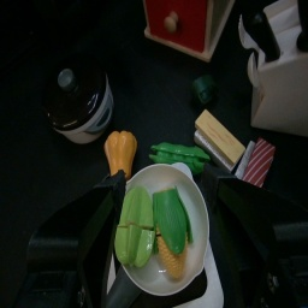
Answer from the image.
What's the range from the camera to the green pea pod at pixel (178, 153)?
290 millimeters, roughly.
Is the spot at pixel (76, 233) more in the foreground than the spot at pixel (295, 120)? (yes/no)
yes
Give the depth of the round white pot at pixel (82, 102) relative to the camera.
Maybe 293 millimeters.
